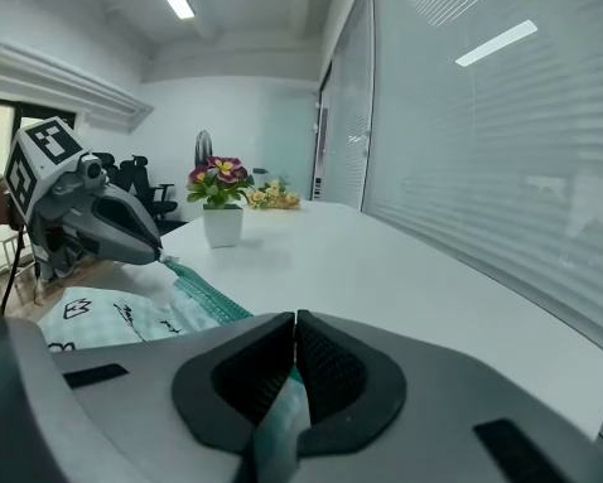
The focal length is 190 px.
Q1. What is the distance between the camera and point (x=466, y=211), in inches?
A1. 13.2 inches

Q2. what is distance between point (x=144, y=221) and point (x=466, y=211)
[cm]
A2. 55.8 centimetres

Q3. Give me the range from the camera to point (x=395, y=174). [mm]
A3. 619 millimetres

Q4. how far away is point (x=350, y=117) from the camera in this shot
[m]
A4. 1.060 metres

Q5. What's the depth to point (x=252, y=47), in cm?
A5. 201.0 centimetres

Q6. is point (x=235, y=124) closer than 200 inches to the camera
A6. yep

